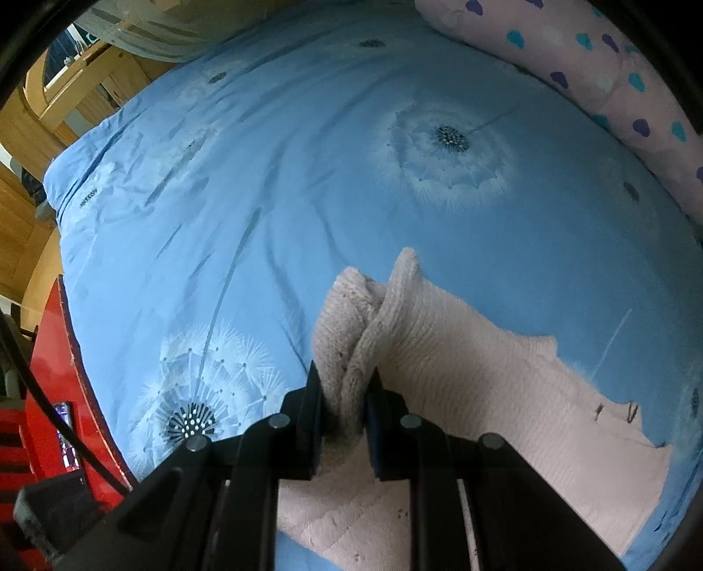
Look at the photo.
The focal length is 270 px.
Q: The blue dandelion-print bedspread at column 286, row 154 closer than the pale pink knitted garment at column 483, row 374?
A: nope
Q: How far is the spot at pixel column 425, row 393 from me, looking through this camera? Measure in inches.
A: ~5.6 inches
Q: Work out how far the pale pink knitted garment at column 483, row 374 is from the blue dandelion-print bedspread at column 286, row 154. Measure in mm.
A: ~297 millimeters
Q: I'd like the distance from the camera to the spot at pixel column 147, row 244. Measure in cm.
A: ~27.1 centimeters
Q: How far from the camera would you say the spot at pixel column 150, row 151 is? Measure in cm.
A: ~34.6 centimeters
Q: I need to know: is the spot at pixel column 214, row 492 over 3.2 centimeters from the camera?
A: yep
